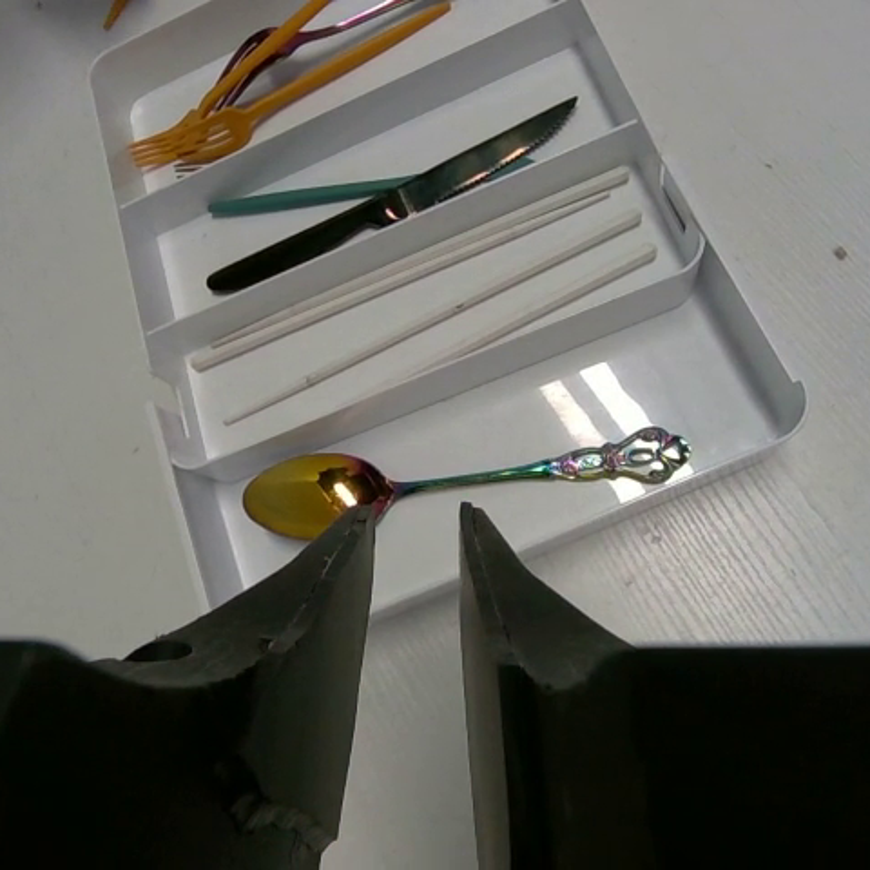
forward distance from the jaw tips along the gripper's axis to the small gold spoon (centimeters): 10.7
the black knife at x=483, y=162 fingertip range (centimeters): 27.5
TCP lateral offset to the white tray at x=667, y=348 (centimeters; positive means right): 10.9
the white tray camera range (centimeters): 33.1
